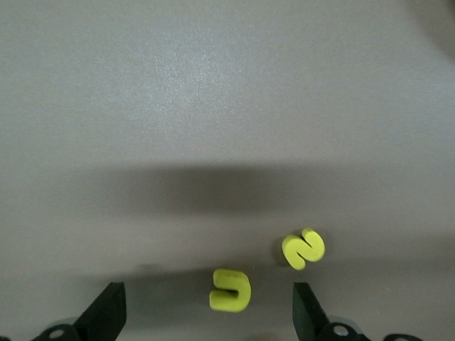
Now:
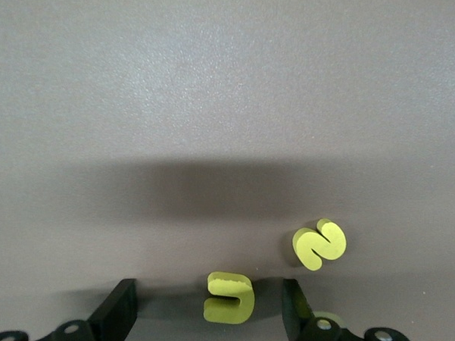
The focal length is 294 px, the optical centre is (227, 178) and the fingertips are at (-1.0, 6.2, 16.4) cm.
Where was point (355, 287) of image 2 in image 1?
[331, 283]
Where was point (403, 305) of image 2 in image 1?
[370, 299]
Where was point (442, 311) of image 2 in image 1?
[402, 305]
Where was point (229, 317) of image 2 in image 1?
[230, 306]
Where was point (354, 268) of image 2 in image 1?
[330, 268]
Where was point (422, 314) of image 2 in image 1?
[385, 307]
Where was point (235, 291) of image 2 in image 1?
[235, 285]
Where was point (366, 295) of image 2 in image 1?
[340, 291]
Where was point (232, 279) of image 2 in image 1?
[232, 275]
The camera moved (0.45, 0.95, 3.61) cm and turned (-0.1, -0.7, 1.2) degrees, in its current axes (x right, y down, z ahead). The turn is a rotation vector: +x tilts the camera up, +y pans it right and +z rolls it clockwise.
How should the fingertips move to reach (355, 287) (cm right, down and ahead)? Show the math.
In image 1: (331, 283)
Lens distortion: small
With the camera's turn undone = (331, 283) rotated by (0.1, 0.7, -1.2) degrees = (337, 281)
Shift in x = 337 − 355 = -18 px
Pixels from centre = 337 − 227 = 110 px
Depth = (focal length × move right − pixels from centre × move ahead) ÷ shift = (294 × 0.45 − 110 × 3.61) ÷ (-18) = (132.3 − 397.1) ÷ (-18) = -264.8 ÷ (-18) = 14.7 cm
Right of the camera = (x − centre x) × depth ÷ focal length = (355 − 227) × 14.7 ÷ 294 = 6.4 cm
Down from the camera = (y − centre y) × depth ÷ focal length = (287 − 178) × 14.7 ÷ 294 = 5.5 cm
From the fingertips = (right, down, depth) − fingertips = (6.4, 5.5, 14.7) − (-1.0, 6.2, 16.4) = (7.4, -0.7, -1.7) cm
Between the fingers? no
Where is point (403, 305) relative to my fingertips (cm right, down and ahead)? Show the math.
In image 1: (370, 299)
Lens distortion: small
With the camera's turn undone = (370, 299) rotated by (0.1, 0.7, -1.2) degrees = (377, 296)
Shift in x = 377 − 403 = -26 px
Pixels from centre = 377 − 227 = 150 px
Depth = (focal length × move right − pixels from centre × move ahead) ÷ shift = (294 × 0.45 − 150 × 3.61) ÷ (-26) = (132.3 − 541.5) ÷ (-26) = -409.2 ÷ (-26) = 15.7 cm
Right of the camera = (x − centre x) × depth ÷ focal length = (403 − 227) × 15.7 ÷ 294 = 9.4 cm
Down from the camera = (y − centre y) × depth ÷ focal length = (305 − 178) × 15.7 ÷ 294 = 6.8 cm
From the fingertips = (right, down, depth) − fingertips = (9.4, 6.8, 15.7) − (-1.0, 6.2, 16.4) = (10.4, 0.6, -0.7) cm
Between the fingers? no
